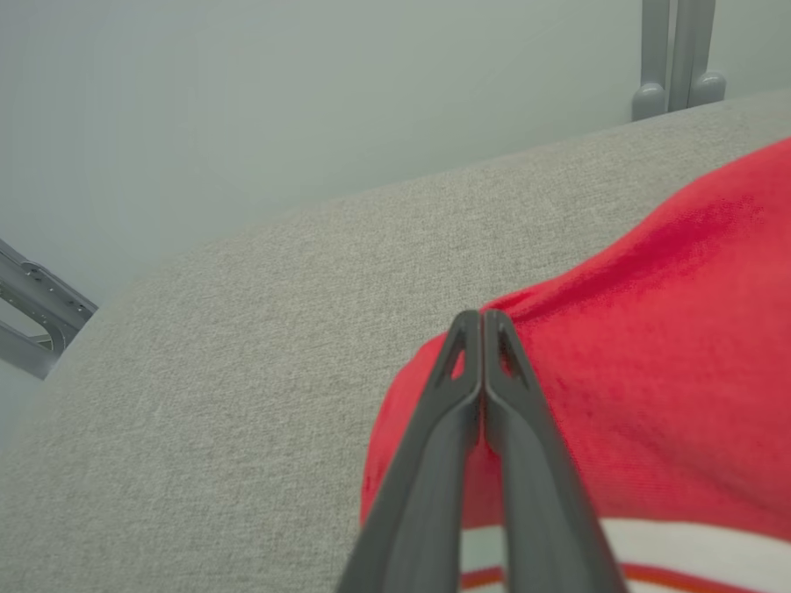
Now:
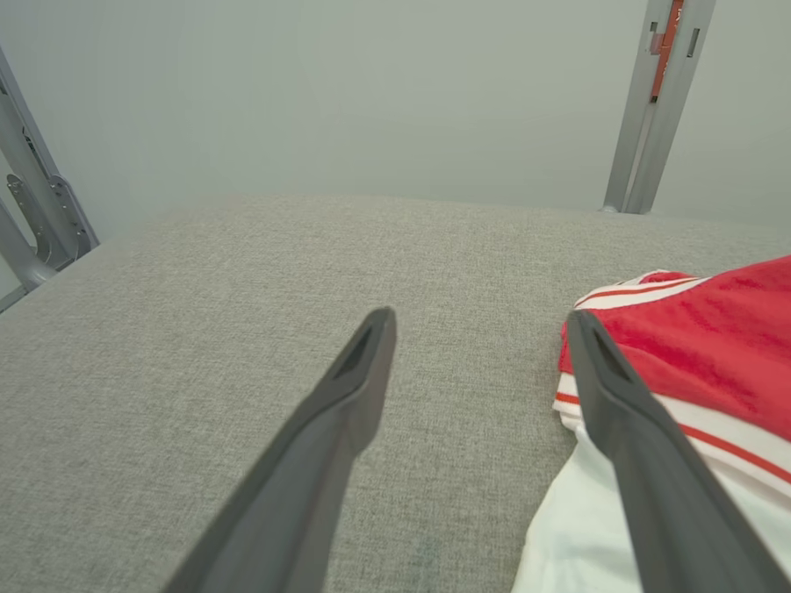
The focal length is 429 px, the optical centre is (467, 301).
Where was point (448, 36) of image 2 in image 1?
out of view
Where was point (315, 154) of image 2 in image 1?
[271, 145]
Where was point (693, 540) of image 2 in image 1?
on the gripper
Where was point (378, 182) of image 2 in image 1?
[355, 153]
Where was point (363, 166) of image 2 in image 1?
[329, 140]
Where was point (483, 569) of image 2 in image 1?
out of view
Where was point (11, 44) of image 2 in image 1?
out of view
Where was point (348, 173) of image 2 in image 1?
[316, 154]
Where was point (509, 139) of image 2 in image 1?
[496, 41]
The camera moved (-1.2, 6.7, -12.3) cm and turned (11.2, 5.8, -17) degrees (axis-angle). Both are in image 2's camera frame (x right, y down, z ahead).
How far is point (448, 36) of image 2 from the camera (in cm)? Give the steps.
Same point in image 1: out of view, so can't triangulate
Estimated depth ≈ 57.4 cm
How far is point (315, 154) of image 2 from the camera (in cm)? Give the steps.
Same point in image 1: (271, 145)
Lens distortion: small
With the camera's turn undone = (271, 145) rotated by (-11.2, -5.8, 17) degrees = (273, 174)
Parallax in x = 273 - 315 = -42 px
Pixels from centre = 273 - 467 = -194 px
Depth = (focal length * move right - pixels from centre * move ahead) / parallax = (429 * (-1.2) - (-194) * (-12.3)) / (-42) = (-514.8 - 2386.2) / (-42) = -2901 / (-42) = 69.1 cm
